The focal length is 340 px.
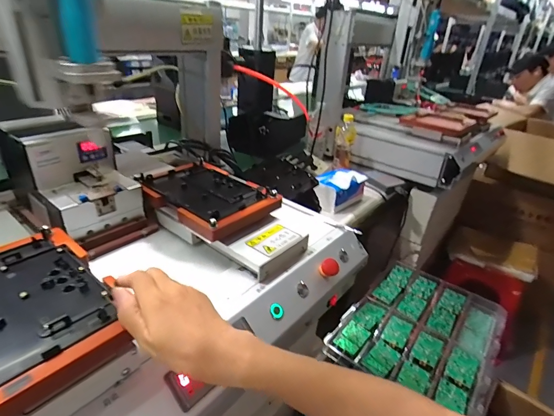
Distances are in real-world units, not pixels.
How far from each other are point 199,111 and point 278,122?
29.06 inches

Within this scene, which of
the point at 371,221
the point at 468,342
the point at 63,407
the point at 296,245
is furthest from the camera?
the point at 371,221

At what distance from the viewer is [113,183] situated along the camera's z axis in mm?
545

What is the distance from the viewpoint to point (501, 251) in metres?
1.299

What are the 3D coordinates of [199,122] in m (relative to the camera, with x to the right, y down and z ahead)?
(-0.182, -0.200, 0.807)

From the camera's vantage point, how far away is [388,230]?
1.215m

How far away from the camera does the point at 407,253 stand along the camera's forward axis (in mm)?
1252

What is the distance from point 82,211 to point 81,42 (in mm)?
221

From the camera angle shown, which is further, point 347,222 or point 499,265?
point 499,265

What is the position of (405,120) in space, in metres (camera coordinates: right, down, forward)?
(0.430, -0.291, 1.147)

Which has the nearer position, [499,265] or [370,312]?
[370,312]

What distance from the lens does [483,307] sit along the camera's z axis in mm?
1013

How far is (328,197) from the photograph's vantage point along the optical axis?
0.948m

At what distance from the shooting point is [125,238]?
0.548 metres

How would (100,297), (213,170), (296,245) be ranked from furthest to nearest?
1. (213,170)
2. (296,245)
3. (100,297)

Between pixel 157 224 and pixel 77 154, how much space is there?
0.528ft

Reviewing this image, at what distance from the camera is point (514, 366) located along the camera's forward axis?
1567mm

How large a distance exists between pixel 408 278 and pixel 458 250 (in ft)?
1.410

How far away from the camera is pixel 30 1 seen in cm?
39.5

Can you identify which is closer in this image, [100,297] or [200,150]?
[100,297]

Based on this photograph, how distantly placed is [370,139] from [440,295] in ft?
1.761

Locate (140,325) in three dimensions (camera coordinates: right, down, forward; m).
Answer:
(-0.123, 0.105, 0.309)

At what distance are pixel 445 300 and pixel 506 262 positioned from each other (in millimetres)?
466
